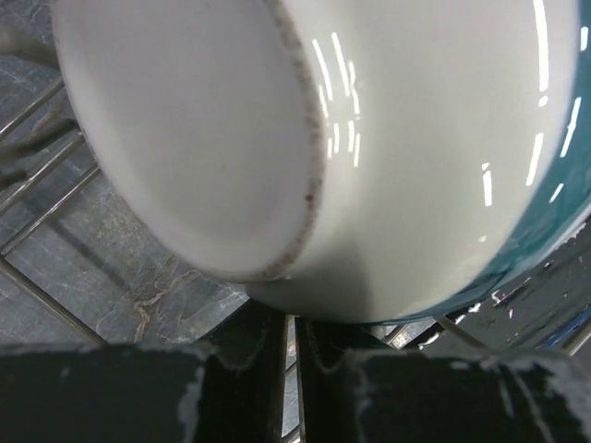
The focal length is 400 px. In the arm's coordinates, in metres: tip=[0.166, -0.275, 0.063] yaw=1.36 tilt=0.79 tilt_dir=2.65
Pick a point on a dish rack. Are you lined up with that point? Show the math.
Dish rack: at (4, 191)
Going straight down, the gripper lands at: (261, 245)
Offset right in the picture: about -0.111 m
Offset up in the picture: about 0.030 m
Picture right, in the arm's axes = (cos(yaw), sin(yaw)) = (cos(1.36), sin(1.36)) = (0.209, 0.978)
Picture up, in the arm's axes = (-sin(yaw), cos(yaw)) = (-0.978, 0.209)
Move = offset right * picture right + offset up * picture up = -0.111 * (0.209, 0.978) + 0.030 * (-0.978, 0.209) = (-0.053, -0.102) m
New position = tip + move = (0.166, -0.275) + (-0.053, -0.102) = (0.113, -0.377) m
Distance to move = sqrt((-0.053)^2 + (-0.102)^2) = 0.115 m
Lined up (within 0.02 m)? 0.115 >= 0.02, so no
